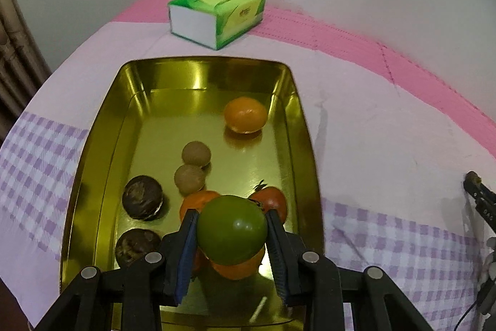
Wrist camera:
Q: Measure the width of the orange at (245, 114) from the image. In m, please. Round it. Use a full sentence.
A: The physical width of the orange at (245, 114) comes out to 0.04 m.
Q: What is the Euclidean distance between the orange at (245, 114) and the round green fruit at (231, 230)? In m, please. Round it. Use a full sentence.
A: The orange at (245, 114) and the round green fruit at (231, 230) sit about 0.13 m from each other.
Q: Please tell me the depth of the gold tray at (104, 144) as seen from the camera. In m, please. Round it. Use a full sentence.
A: The gold tray at (104, 144) has a depth from the camera of 0.18 m.
